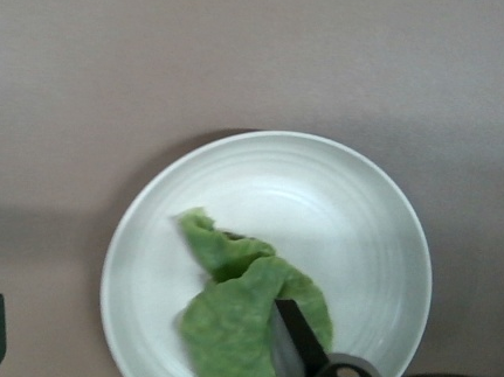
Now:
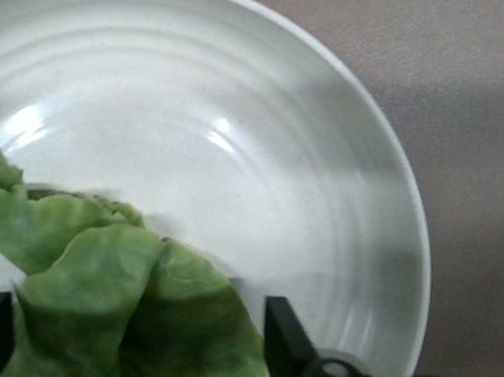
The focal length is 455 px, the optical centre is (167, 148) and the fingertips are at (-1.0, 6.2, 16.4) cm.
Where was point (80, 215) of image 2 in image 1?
[252, 249]
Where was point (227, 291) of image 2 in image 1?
[318, 292]
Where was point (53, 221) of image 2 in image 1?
[238, 251]
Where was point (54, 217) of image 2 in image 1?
[239, 249]
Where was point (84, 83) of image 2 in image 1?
[252, 176]
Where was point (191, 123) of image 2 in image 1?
[303, 198]
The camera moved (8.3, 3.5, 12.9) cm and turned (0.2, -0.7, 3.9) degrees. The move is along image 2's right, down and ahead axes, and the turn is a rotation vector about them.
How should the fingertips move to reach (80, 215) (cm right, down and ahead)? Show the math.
In image 1: (252, 249)
Lens distortion: small
With the camera's turn undone = (252, 249) rotated by (-0.2, 0.7, -3.9) degrees = (265, 245)
Parallax in x = 265 - 80 = 185 px
Pixels from centre = 265 - 167 = 98 px
Depth = (focal length * move right - pixels from centre * move ahead) / parallax = (455 * 8.3 - 98 * 12.9) / 185 = (3776.5 - 1264.2) / 185 = 2512.3 / 185 = 13.6 cm
Right of the camera = (x - centre x) * depth / focal length = (80 - 167) * 13.6 / 455 = -2.6 cm
Down from the camera = (y - centre y) * depth / focal length = (215 - 148) * 13.6 / 455 = 2.0 cm
Offset = (right, down, depth) - fingertips = (-2.6, 2.0, 13.6) - (-1.0, 6.2, 16.4) = (-1.6, -4.2, -2.8) cm
Would closing now pinch that exact spot? no
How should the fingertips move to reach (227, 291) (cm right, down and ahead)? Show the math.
In image 1: (318, 292)
Lens distortion: small
With the camera's turn undone = (318, 292) rotated by (-0.2, 0.7, -3.9) degrees = (334, 284)
Parallax in x = 334 - 227 = 107 px
Pixels from centre = 334 - 167 = 167 px
Depth = (focal length * move right - pixels from centre * move ahead) / parallax = (455 * 8.3 - 167 * 12.9) / 107 = (3776.5 - 2154.3) / 107 = 1622.2 / 107 = 15.2 cm
Right of the camera = (x - centre x) * depth / focal length = (227 - 167) * 15.2 / 455 = 2.0 cm
Down from the camera = (y - centre y) * depth / focal length = (291 - 148) * 15.2 / 455 = 4.8 cm
Offset = (right, down, depth) - fingertips = (2.0, 4.8, 15.2) - (-1.0, 6.2, 16.4) = (3.0, -1.4, -1.2) cm
Would closing now pinch that exact spot? maybe
